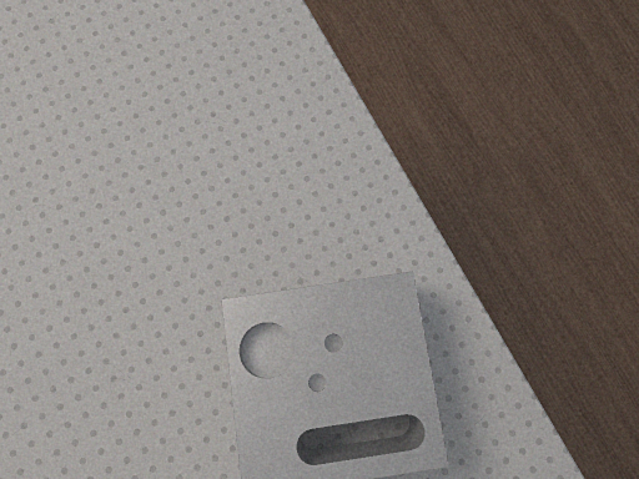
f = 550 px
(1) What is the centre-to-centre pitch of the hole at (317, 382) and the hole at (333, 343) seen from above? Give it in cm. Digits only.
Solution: 3.3
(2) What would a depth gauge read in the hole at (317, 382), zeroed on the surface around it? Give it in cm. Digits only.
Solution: 0.9
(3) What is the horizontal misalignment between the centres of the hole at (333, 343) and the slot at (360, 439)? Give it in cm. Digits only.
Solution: 7.6
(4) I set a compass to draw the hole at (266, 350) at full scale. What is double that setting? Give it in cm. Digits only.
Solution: 4.4
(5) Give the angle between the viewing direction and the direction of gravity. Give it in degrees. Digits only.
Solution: 12
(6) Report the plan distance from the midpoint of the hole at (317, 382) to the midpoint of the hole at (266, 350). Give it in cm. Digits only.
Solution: 4.7
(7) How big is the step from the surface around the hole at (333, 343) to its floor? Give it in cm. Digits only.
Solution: 1.0
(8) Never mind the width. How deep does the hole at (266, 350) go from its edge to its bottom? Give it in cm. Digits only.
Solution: 1.4
